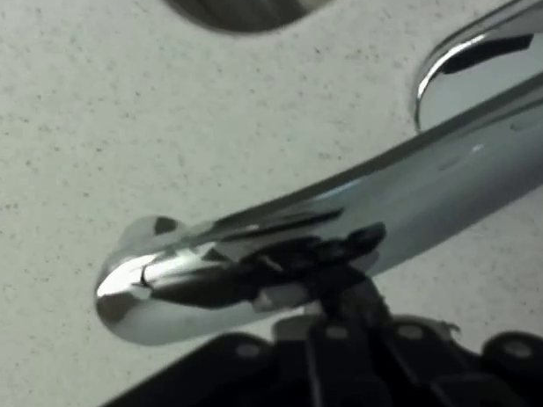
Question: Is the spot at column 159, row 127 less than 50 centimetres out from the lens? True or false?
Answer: true

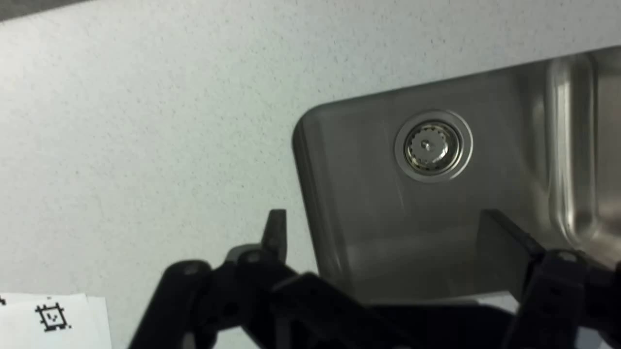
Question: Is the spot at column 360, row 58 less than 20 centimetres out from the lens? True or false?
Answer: false

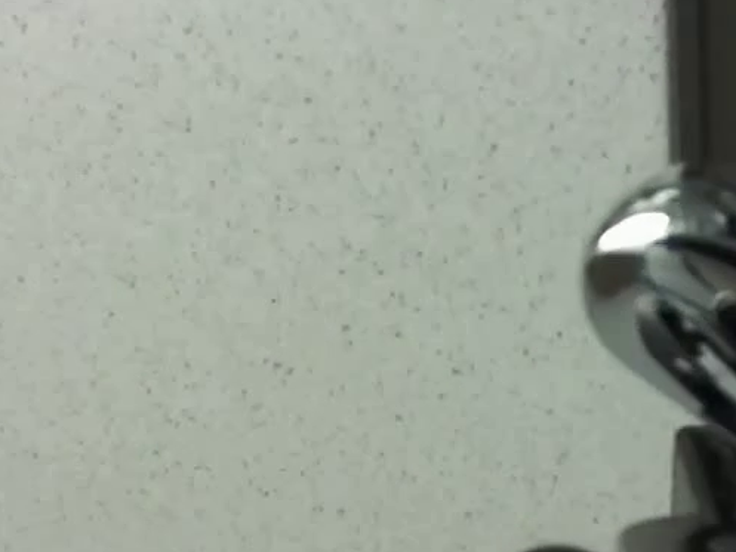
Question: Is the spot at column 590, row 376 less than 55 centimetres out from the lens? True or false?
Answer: true

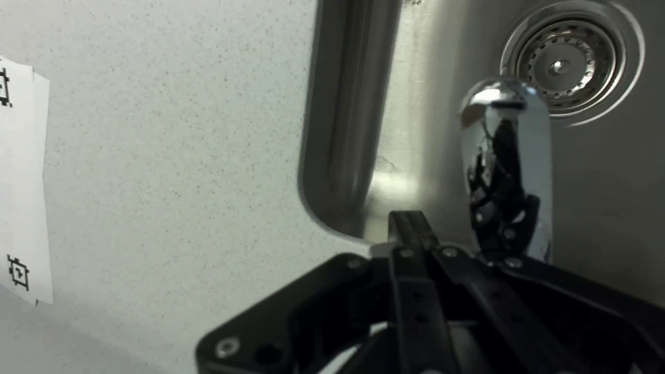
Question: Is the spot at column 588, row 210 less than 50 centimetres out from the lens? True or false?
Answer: true

